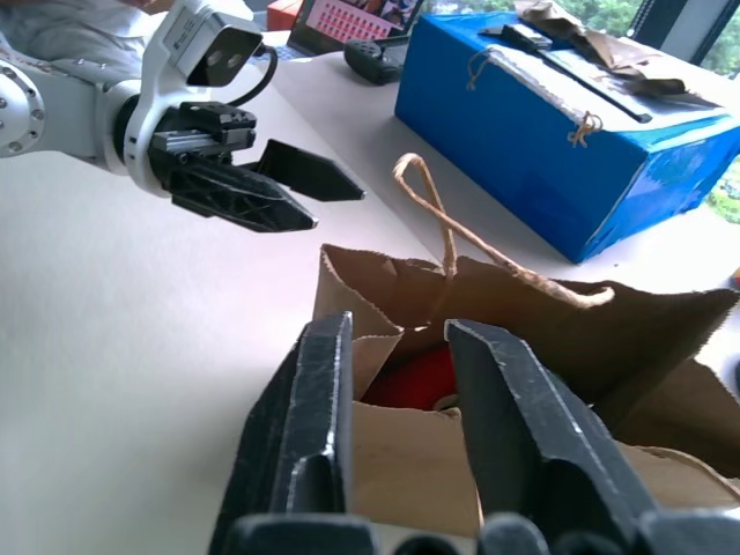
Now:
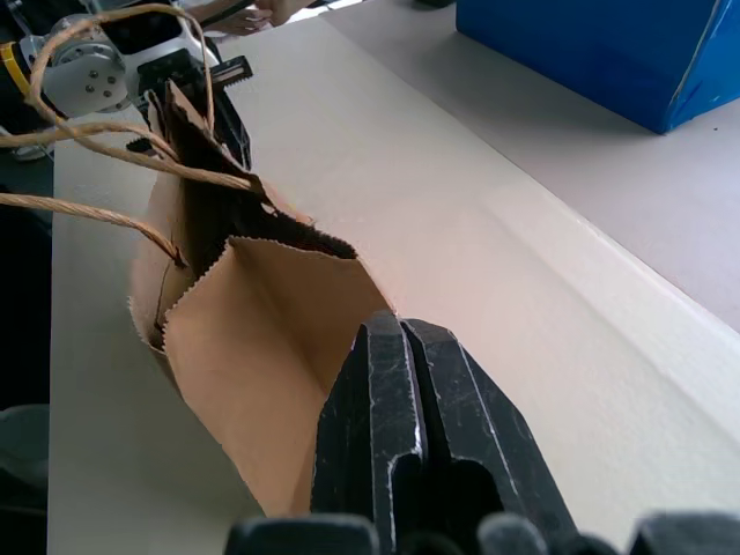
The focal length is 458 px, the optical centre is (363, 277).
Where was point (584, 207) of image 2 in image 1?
hidden
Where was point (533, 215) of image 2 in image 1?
hidden
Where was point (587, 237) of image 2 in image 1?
hidden
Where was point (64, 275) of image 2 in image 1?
out of view
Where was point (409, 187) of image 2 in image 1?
hidden
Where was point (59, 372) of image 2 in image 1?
out of view
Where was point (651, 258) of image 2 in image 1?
hidden
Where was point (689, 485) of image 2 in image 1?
out of view
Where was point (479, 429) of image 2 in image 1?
on the gripper
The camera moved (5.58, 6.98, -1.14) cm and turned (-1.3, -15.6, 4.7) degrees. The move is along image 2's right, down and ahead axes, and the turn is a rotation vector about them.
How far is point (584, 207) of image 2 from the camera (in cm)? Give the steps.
Match in image 1: hidden, so can't triangulate
Estimated depth ≈ 30.3 cm
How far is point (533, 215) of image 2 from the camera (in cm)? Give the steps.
Match in image 1: hidden, so can't triangulate
Estimated depth ≈ 30.7 cm
